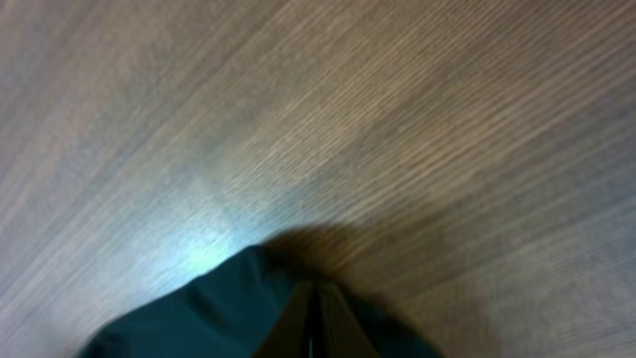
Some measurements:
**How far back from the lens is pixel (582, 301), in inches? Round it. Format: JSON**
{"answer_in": 5}

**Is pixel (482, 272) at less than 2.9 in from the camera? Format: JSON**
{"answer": false}

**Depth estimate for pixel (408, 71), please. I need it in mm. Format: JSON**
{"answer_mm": 157}

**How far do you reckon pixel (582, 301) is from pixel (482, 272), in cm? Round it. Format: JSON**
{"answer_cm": 4}

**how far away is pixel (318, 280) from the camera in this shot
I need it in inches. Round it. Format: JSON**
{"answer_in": 7}

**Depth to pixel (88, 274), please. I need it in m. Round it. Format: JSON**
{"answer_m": 0.26}

